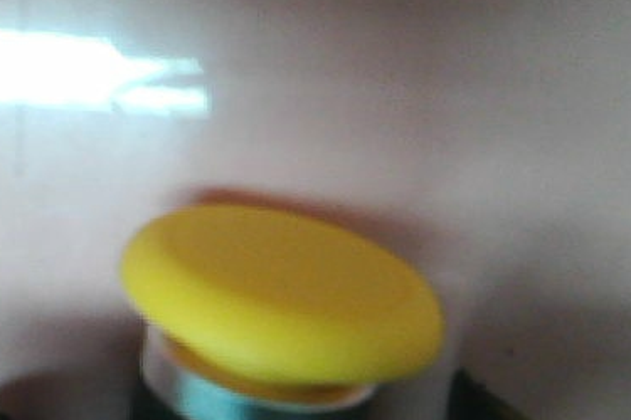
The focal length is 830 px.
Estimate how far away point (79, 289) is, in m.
0.12
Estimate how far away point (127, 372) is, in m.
0.13
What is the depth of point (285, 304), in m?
0.08
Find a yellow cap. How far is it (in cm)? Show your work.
Pixel: (278, 296)
Endpoints: (124, 259), (442, 339)
Span in pixels = sqrt((442 - 124)^2 + (339 - 259)^2) = 328 px
Actual span: about 3.7 cm
Distance = focal length * actual span / span in pixels = 830 * 3.7 / 328 = 9.4 cm
